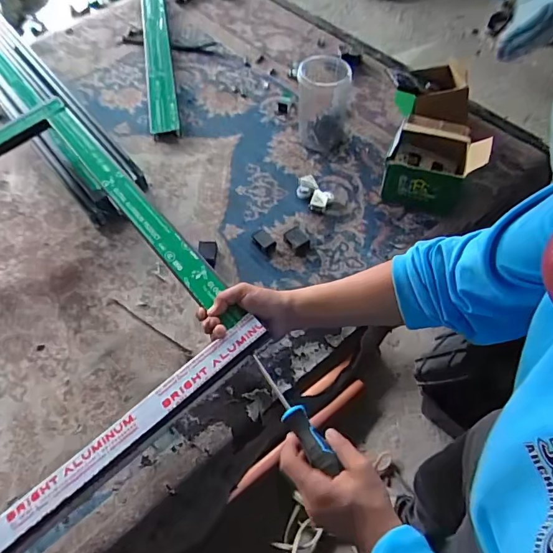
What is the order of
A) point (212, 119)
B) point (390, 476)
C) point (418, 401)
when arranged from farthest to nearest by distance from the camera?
1. point (418, 401)
2. point (390, 476)
3. point (212, 119)

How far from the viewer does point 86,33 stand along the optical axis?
4.178ft

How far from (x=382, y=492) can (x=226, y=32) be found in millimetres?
1249

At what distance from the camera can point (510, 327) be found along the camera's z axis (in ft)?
1.564

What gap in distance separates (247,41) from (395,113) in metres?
0.481

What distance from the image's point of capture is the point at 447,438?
139.8cm

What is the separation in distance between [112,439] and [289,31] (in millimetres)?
1209

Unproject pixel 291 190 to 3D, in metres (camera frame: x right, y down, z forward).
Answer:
(0.032, -0.181, 0.926)

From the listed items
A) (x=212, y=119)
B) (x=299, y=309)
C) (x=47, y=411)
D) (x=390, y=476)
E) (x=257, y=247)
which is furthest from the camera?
(x=390, y=476)

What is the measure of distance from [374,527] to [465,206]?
67.6cm

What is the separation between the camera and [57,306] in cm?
78.9

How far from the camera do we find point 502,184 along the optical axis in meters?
0.925

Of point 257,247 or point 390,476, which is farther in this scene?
point 390,476

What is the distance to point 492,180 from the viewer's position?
0.940 metres

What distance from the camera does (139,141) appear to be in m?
1.018

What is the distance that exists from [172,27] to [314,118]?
60.1 cm

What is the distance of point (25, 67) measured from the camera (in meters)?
1.051

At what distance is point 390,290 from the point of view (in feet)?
1.819

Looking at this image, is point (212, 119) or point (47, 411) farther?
point (212, 119)

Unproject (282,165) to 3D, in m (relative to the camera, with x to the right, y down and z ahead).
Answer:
(0.013, -0.245, 0.970)

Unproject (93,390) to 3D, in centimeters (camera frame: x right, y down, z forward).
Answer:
(-29.3, 18.2, 70.5)

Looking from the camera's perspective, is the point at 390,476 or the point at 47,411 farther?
the point at 390,476

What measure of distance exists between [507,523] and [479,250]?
0.796 feet
